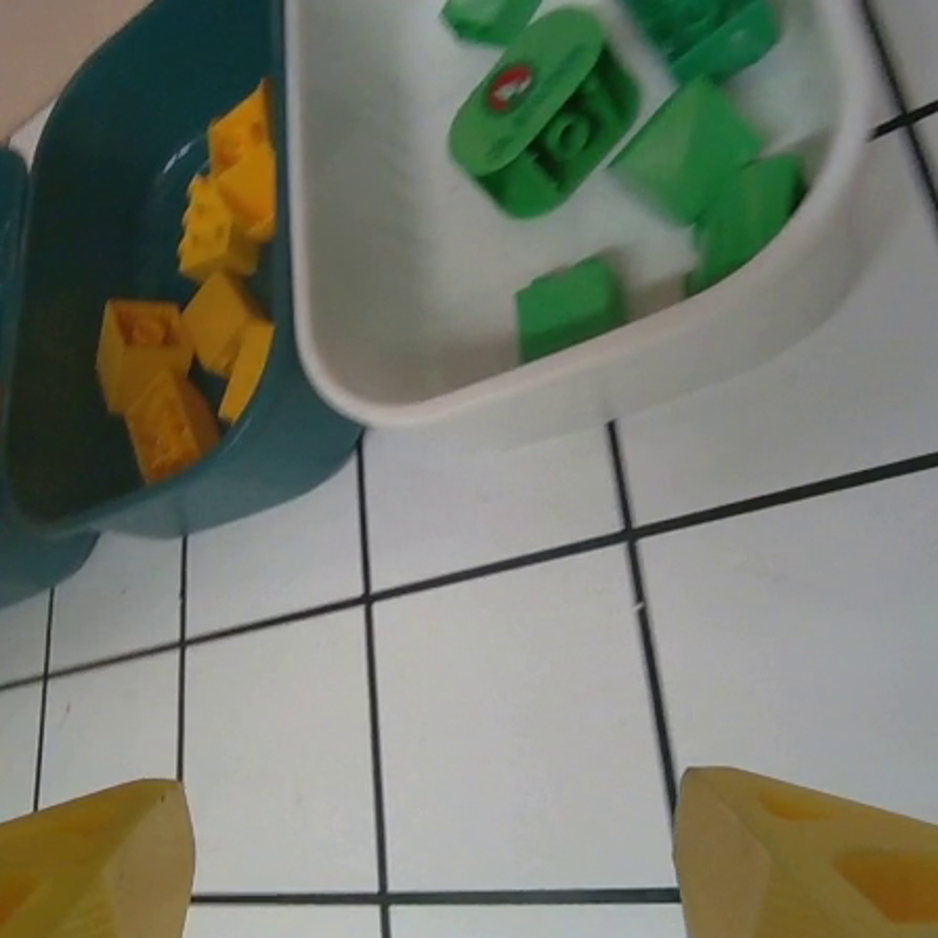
[request] In which direction, leftward or rightward from the camera, would a sideways sweep of the green brick at (571, 305) bring it into contact with the yellow brick at (223, 305)?
[reply] Leftward
[request] To help someone find the yellow brick at (223, 305), should I tell them to look left of the green brick at (571, 305) in the image?
[reply] Yes
